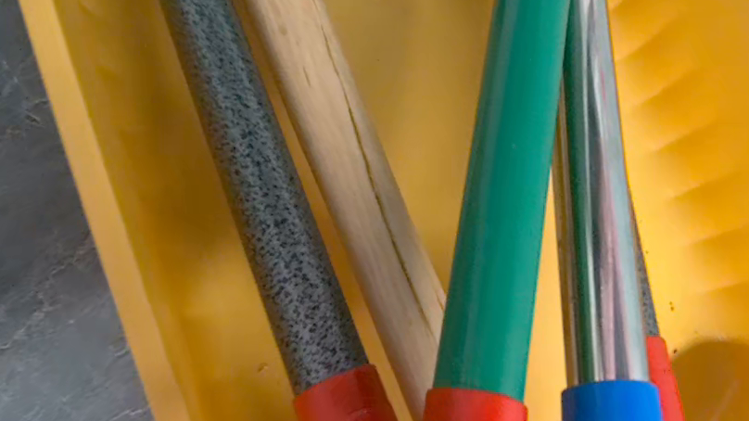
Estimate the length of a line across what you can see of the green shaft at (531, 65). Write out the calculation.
Real size ≈ 2.0 cm
Endpoints: (486, 59), (561, 70)
Size in the image = sqrt((561 - 486)^2 + (70 - 59)^2) = 76 px
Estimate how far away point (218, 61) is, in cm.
18.6
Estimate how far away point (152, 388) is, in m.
0.155
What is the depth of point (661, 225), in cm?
29.2
